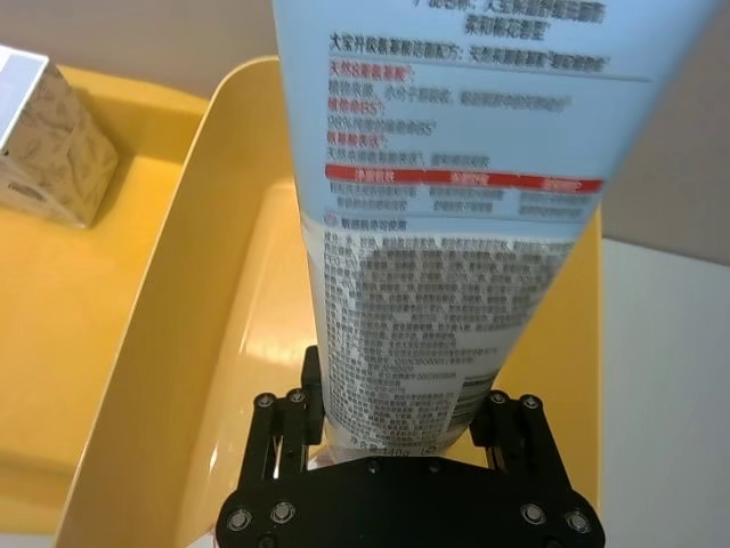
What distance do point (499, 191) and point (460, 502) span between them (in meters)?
0.077

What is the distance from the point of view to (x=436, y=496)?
0.366 ft

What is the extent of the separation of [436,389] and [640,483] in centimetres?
28.7

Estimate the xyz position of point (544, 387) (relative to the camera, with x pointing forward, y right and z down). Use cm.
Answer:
(23.7, 9.4, 6.0)

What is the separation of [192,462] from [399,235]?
0.251m

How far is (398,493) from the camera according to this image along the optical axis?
0.368 ft

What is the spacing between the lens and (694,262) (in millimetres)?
358

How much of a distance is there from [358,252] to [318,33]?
0.128ft

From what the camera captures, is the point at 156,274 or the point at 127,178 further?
the point at 127,178

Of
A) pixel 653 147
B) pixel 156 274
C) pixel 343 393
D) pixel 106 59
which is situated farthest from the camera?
pixel 106 59

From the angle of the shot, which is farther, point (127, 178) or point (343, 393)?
point (127, 178)

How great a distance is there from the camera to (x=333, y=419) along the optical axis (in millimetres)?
139

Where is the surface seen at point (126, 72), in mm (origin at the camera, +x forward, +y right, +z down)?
(287, -156, -130)

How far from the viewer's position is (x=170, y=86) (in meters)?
0.283

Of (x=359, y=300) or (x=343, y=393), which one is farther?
(x=343, y=393)

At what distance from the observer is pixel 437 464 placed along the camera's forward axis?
4.70 inches

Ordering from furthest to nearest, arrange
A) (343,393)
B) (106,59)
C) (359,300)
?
(106,59), (343,393), (359,300)

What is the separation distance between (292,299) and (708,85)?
263 millimetres

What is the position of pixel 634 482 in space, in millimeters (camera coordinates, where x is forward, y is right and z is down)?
(312, 188, 146)

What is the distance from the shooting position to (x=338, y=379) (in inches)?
4.72

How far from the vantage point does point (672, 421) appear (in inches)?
12.76

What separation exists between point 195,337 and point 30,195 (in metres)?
0.140

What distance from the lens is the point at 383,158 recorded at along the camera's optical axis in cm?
7.5
